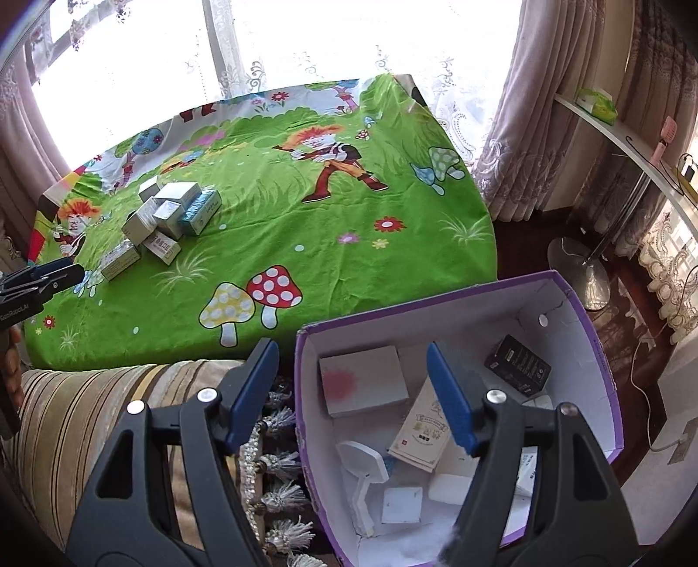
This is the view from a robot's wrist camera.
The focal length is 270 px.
the point at column 576, row 252 distance from the purple box at column 560, row 321 ... 1.165 m
the point at column 576, row 252 or the purple box at column 560, row 321 farther away ... the point at column 576, row 252
the point at column 534, row 300 z-depth ... 0.294 m
range to the point at column 274, row 322 ... 0.241 m
the point at column 482, row 305 to the point at column 383, row 270 straight line ... 0.122 m
the point at column 279, row 87-the point at column 482, row 305 closer to camera ... the point at column 482, row 305
